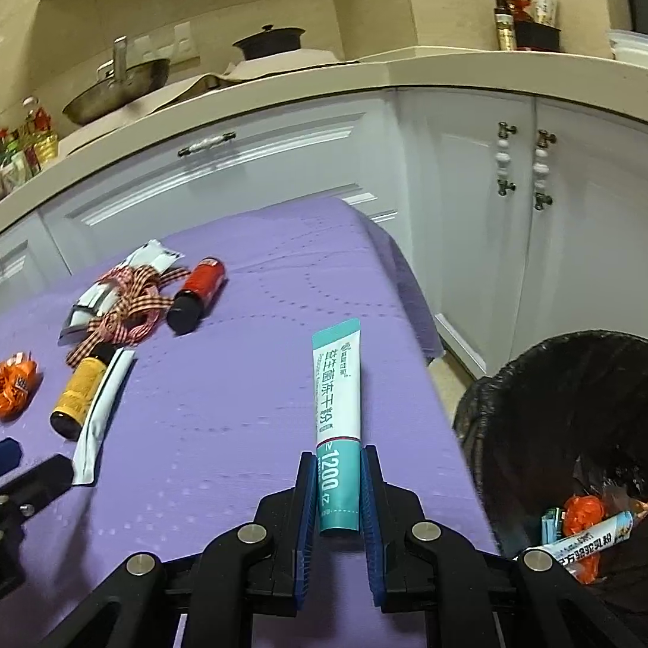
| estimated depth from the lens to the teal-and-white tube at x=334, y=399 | 13 cm |
